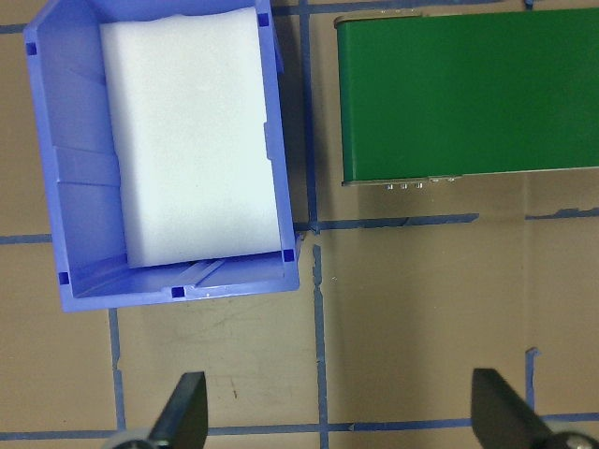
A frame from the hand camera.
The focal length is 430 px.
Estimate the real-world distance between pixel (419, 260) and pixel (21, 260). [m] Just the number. 0.462
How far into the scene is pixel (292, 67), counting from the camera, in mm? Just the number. 477
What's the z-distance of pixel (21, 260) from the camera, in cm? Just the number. 50.5
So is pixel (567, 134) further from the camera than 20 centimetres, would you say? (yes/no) Yes
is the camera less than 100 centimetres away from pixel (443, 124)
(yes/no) Yes
